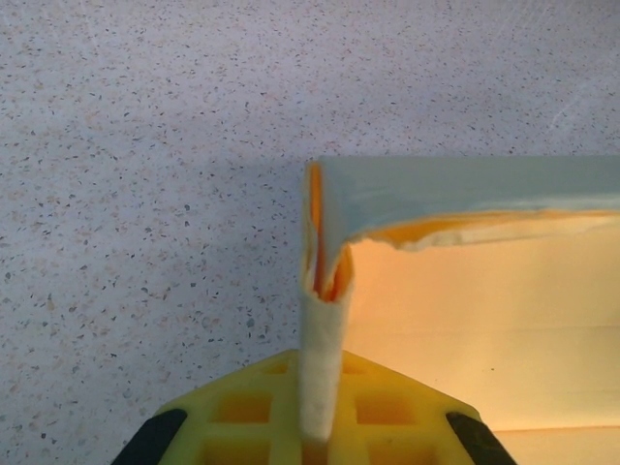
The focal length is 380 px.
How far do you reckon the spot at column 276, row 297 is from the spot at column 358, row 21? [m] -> 0.304 metres
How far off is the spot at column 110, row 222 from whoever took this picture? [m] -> 0.223 metres
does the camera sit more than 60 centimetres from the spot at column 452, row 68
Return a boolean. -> False
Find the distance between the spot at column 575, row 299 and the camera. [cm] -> 10.3 centimetres
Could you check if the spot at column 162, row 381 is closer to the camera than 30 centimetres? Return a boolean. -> True
